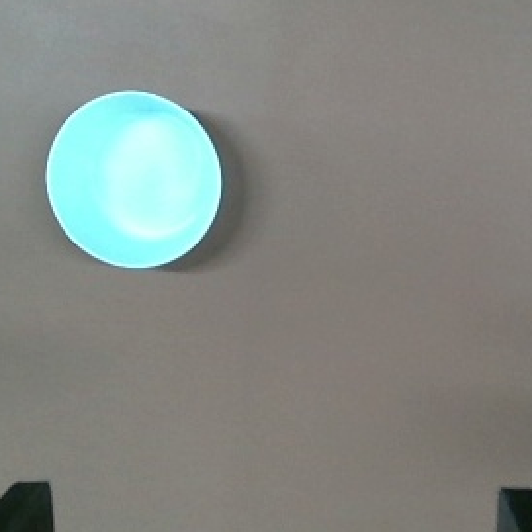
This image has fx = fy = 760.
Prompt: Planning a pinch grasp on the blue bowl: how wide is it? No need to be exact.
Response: 119 mm.

